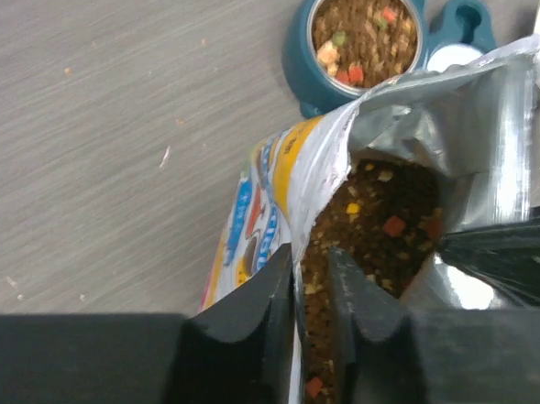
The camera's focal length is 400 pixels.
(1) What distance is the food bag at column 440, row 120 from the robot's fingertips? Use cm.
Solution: 8.7 centimeters away.
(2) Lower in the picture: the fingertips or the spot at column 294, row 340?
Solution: In the picture, the spot at column 294, row 340 appears lower than the fingertips.
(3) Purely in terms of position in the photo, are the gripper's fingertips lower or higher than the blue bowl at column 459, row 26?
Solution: The gripper's fingertips are lower in the photo.
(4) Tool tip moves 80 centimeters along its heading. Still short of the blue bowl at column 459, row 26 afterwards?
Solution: nope
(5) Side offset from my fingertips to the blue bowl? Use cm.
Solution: Roughly 16.7 centimeters to the right for the blue bowl.
